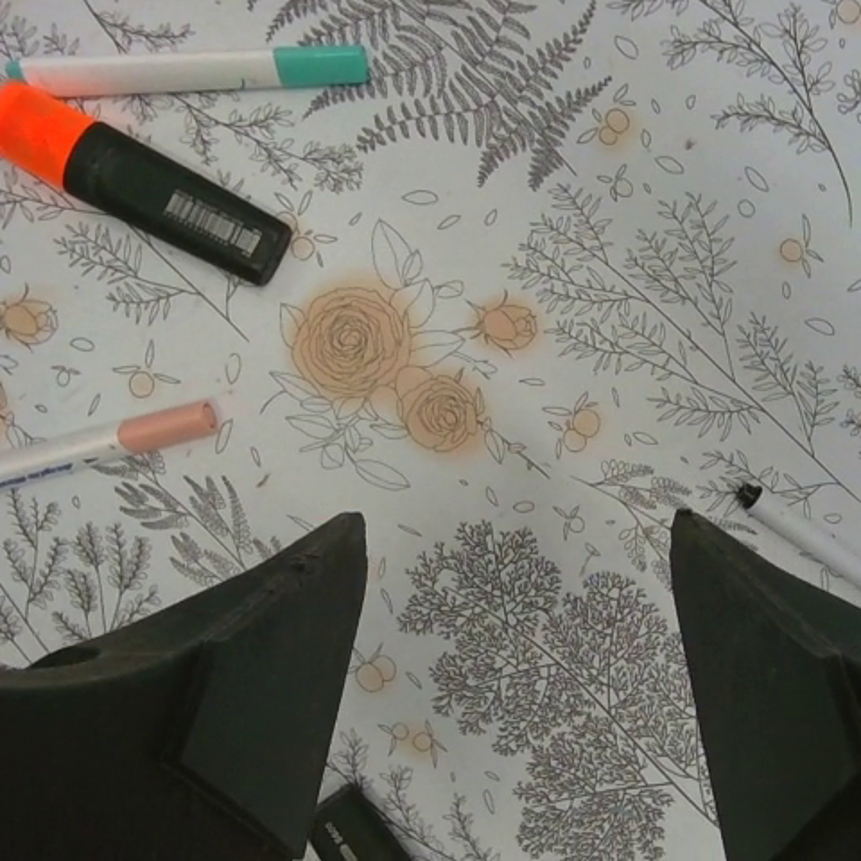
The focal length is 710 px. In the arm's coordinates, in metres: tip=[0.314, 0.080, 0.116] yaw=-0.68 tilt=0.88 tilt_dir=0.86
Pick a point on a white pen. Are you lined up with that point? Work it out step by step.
White pen: at (852, 564)
Where the gripper would land if it went straight down: (513, 495)
Gap right in the picture ≈ 0.121 m
Gap up in the picture ≈ -0.024 m
Picture right, in the arm's axes = (cos(yaw), sin(yaw)) = (cos(-0.68), sin(-0.68)) = (0.778, -0.629)
Picture up, in the arm's axes = (-sin(yaw), cos(yaw)) = (0.629, 0.778)
Move = gap right · picture right + gap up · picture up = 0.121 · (0.778, -0.629) + (-0.024) · (0.629, 0.778) = (0.079, -0.095) m
Target = tip + move = (0.314, 0.080) + (0.079, -0.095) = (0.393, -0.015) m
Distance to move = √(0.079² + (-0.095)²) = 0.124 m
Lined up (within 0.02 m)? 0.124 ≥ 0.02, so no
